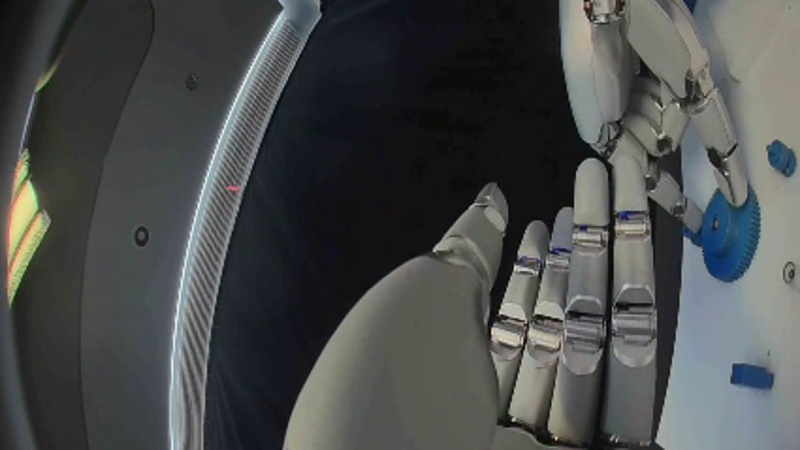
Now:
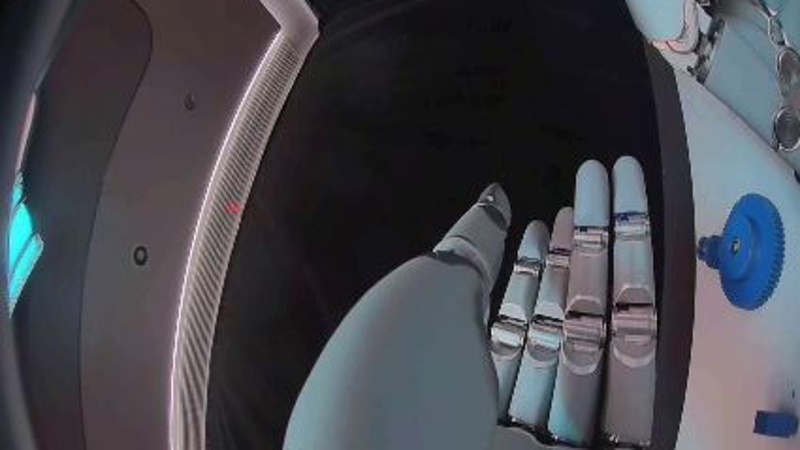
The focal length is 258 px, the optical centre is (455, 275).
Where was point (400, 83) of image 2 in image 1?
[402, 67]
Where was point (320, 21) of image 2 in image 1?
[323, 3]
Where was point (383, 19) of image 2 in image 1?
[385, 3]
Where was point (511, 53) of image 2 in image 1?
[512, 41]
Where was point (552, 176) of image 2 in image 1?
[551, 162]
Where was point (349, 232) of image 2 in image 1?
[350, 212]
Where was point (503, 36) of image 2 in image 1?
[505, 24]
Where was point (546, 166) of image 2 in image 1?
[545, 152]
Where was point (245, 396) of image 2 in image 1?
[245, 375]
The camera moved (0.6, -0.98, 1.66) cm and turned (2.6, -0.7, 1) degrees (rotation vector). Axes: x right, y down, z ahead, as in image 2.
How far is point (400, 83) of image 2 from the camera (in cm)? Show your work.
Match in image 1: (402, 67)
Lens distortion: too large to triangulate
Estimated depth ≈ 74.1 cm
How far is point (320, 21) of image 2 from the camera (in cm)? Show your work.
Match in image 1: (323, 3)
Lens distortion: too large to triangulate
Estimated depth ≈ 108.5 cm
